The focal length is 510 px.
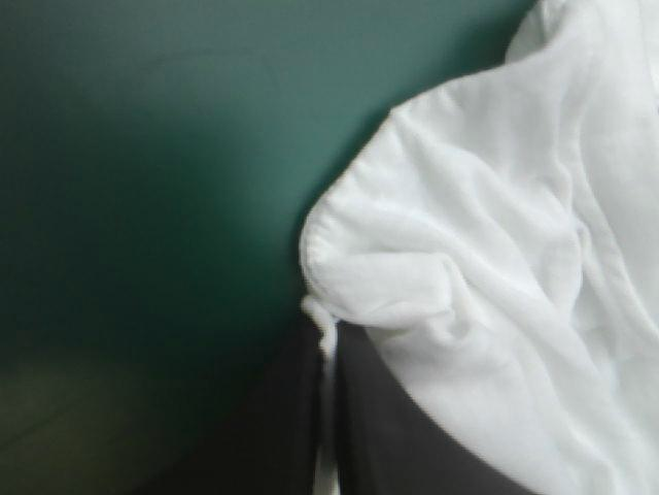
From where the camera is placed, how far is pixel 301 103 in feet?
0.331

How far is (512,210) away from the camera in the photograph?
0.119 metres

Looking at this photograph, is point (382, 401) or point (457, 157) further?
point (457, 157)

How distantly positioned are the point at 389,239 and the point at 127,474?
7.4cm

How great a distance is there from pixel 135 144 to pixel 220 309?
1.44 inches

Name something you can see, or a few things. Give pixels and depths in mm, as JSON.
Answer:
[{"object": "T-shirt", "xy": [494, 238], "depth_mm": 119}]

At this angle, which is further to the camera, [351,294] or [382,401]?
[351,294]

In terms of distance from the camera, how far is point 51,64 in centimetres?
8.9

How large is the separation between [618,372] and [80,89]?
0.144m

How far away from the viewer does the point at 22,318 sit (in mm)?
94

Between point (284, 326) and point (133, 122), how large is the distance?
0.167 ft

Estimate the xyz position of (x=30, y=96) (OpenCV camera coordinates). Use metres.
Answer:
(-0.050, -0.022, 0.088)

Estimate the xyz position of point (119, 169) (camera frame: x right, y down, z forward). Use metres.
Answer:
(-0.038, -0.010, 0.095)

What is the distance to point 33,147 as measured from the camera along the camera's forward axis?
3.53 inches

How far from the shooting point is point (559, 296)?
0.414ft

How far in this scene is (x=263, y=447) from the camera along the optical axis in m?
0.069

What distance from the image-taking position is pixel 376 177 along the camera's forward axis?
10.9cm
